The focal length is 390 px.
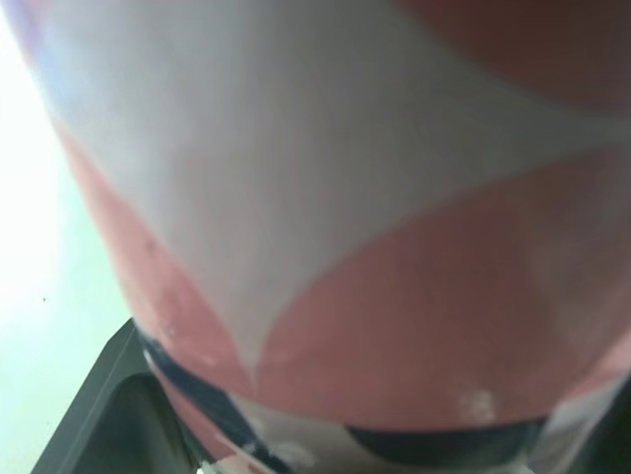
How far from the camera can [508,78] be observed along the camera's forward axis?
0.302 ft

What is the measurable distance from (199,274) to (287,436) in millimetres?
44

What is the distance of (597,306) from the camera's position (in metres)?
0.102

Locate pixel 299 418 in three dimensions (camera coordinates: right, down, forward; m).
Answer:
(-0.003, 0.038, 0.080)

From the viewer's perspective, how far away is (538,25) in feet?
0.289

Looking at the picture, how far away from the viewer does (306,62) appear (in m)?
0.087

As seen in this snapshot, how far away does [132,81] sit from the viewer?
0.094 metres

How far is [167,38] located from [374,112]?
50 millimetres

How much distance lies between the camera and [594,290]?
103mm

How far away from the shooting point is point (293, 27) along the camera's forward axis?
0.085 metres

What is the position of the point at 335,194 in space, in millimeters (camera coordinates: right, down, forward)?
(5, -10, 91)

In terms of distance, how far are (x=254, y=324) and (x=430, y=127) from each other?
0.203 ft

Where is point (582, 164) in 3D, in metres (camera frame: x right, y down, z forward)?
(0.071, -0.019, 0.102)

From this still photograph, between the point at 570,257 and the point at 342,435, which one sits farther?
the point at 570,257

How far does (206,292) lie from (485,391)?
6.8 centimetres

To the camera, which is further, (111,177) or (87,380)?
(111,177)

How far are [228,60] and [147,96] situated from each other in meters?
0.023

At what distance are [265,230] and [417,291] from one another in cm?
3.9

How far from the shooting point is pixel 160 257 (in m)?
0.101

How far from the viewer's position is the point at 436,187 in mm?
96
